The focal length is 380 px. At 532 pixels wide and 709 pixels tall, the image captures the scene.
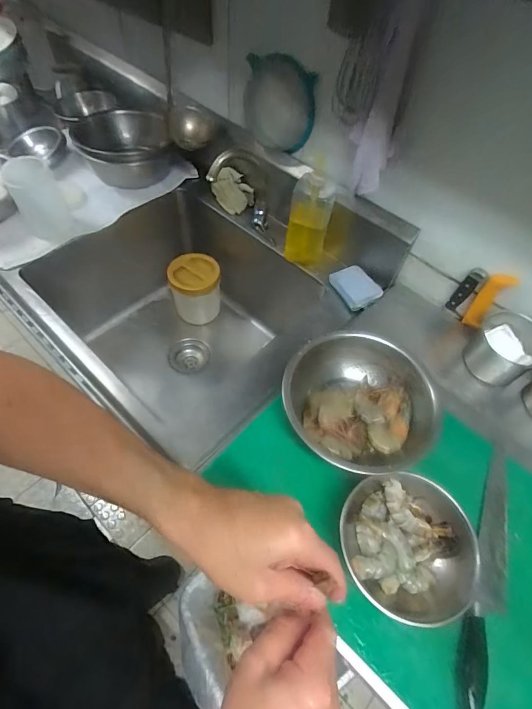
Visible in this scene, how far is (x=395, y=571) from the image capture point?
0.490 meters

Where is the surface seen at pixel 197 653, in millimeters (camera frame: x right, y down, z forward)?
(-124, 537, 691)

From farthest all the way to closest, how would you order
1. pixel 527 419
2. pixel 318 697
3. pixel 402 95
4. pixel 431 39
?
pixel 527 419 → pixel 402 95 → pixel 431 39 → pixel 318 697

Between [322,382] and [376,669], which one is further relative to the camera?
[322,382]

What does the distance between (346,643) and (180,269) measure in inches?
35.31

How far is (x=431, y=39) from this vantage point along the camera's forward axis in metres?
0.534

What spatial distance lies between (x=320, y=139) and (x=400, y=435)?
61.3cm

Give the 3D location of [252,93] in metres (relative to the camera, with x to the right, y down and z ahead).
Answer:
(-0.030, -0.582, 0.856)

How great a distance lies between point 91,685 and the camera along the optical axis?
0.893 feet

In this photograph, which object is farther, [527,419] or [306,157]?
[306,157]

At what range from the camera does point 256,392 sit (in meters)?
0.702

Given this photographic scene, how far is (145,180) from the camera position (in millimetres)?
995

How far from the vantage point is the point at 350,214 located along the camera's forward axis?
31.80 inches

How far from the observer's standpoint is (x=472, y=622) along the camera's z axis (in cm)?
48.0

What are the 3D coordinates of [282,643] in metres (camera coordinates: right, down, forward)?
(0.013, 0.224, 0.297)

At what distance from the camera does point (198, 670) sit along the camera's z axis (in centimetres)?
68.5

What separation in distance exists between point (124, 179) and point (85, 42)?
1.824 ft

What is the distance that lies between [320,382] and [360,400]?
7.5cm

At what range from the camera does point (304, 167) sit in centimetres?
87.3

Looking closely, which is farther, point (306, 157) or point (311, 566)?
point (306, 157)

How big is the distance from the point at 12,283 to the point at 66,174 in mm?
353

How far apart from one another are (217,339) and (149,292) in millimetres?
260

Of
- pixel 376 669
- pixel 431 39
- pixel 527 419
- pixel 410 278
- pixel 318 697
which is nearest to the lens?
pixel 318 697
